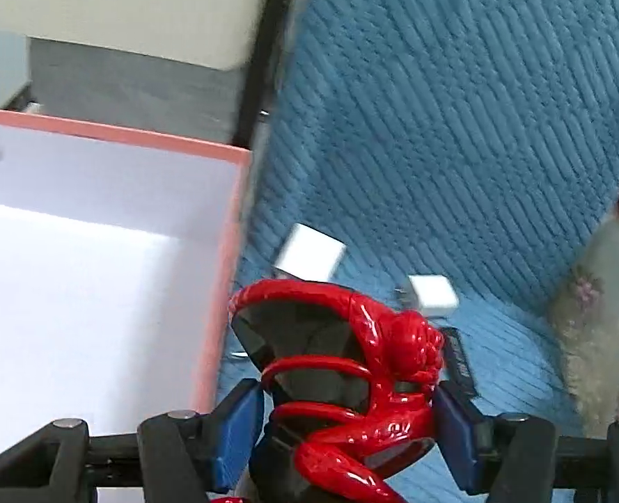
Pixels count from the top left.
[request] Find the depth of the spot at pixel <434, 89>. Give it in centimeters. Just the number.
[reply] 43.7
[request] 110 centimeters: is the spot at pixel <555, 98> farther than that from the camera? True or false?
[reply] False.
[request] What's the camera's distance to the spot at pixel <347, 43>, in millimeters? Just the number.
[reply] 415
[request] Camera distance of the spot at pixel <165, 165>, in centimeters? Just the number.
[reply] 46.7
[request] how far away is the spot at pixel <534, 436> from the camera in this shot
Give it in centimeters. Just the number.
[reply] 9.1
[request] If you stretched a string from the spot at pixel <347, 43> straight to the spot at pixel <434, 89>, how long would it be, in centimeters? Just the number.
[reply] 8.5
